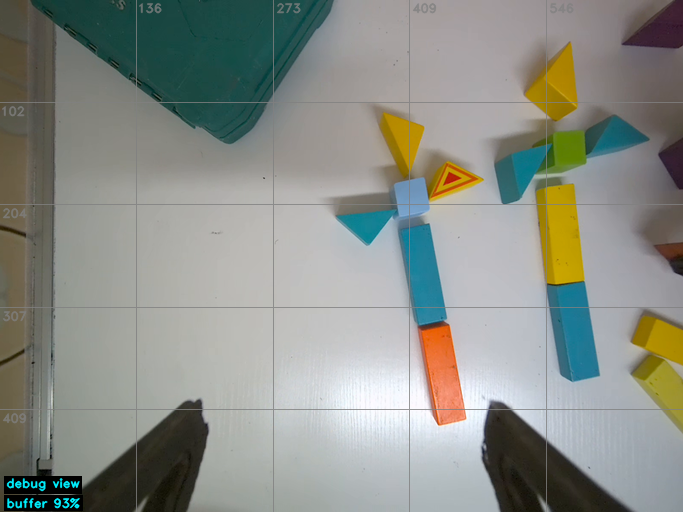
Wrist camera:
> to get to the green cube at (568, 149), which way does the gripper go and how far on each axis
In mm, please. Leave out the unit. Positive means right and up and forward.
[207, 51, 215]
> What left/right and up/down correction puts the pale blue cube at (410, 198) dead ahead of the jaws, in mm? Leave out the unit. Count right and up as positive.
[61, 13]
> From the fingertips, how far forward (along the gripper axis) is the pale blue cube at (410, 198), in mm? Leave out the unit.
196
